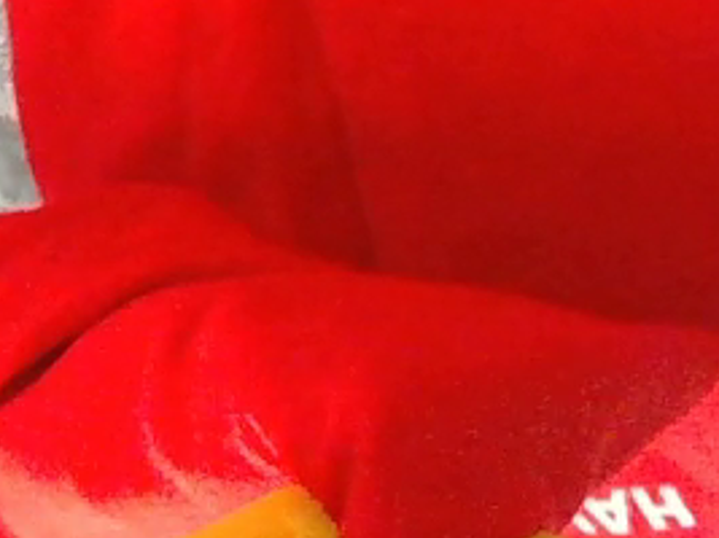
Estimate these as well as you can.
Which object lies further away from the lens, the spot at column 76, row 305 or the spot at column 157, row 100? Reply in plain English. The spot at column 157, row 100, by depth.
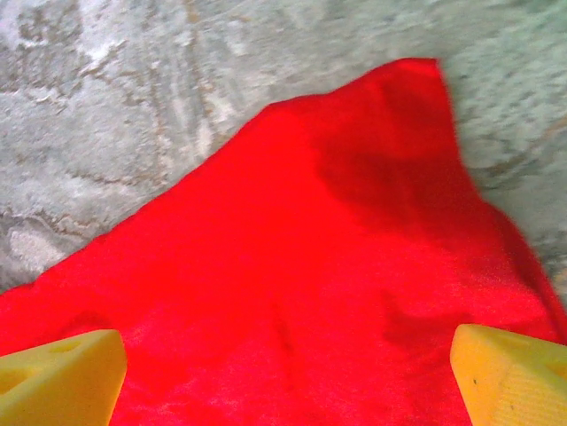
Which object lies further away from the lens, the spot at column 294, row 119 or the spot at column 129, row 351? Reply in plain English. The spot at column 129, row 351, by depth.
